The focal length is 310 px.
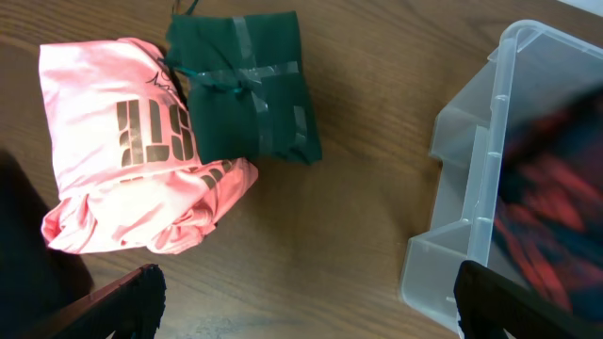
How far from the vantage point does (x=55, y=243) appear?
0.865ft

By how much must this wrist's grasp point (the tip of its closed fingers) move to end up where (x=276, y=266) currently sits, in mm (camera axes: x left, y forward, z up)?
(27, 210, -63)

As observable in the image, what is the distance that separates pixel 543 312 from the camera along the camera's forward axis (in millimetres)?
62

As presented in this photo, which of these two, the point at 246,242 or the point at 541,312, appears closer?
the point at 541,312

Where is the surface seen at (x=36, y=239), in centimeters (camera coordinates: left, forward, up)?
(23.5, 26.6, -6.1)

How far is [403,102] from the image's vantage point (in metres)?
0.379

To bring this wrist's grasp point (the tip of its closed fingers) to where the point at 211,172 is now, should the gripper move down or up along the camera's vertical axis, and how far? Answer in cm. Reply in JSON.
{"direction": "up", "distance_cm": 3.1}

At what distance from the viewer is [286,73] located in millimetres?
320

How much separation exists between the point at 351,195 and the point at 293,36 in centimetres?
18.8

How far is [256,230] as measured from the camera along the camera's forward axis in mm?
311

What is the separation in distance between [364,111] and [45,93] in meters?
0.324

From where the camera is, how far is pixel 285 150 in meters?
0.305

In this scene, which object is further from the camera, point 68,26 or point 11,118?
point 68,26

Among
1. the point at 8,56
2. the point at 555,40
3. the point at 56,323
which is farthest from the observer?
the point at 8,56

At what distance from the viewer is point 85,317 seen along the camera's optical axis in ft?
0.208

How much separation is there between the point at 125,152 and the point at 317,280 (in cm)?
21.6

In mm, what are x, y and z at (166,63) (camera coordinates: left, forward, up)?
(138, 304, 107)

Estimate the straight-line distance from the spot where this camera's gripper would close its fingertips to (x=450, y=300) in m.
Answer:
0.179

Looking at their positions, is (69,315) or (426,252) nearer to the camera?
(69,315)

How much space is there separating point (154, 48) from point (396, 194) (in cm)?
30.5

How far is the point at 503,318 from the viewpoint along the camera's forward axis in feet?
0.240

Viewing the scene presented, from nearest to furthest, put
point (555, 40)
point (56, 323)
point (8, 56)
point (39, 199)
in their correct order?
1. point (56, 323)
2. point (555, 40)
3. point (39, 199)
4. point (8, 56)

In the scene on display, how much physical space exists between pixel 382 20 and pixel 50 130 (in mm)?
396

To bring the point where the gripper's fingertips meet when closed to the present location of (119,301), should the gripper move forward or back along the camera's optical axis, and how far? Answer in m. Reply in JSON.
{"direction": "back", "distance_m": 0.022}

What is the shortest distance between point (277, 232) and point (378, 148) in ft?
0.494

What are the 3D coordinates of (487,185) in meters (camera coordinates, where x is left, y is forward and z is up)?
(-0.126, 0.210, -0.011)

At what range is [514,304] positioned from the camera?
0.225 ft
